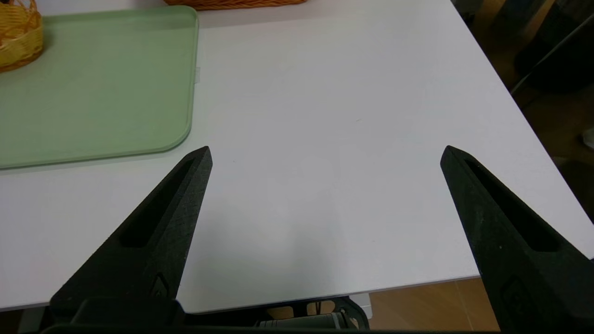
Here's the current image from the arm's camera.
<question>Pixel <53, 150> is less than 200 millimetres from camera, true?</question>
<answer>nope</answer>
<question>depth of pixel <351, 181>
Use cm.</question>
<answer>The depth is 31.8 centimetres.</answer>
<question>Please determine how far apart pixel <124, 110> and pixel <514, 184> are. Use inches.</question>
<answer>The distance is about 17.9 inches.</answer>
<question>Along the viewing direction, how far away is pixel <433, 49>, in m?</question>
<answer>Around 0.422 metres.</answer>
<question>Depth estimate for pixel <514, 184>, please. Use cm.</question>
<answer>It's 31.5 centimetres away.</answer>
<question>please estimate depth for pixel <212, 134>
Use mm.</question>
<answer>Roughly 350 millimetres from the viewpoint.</answer>
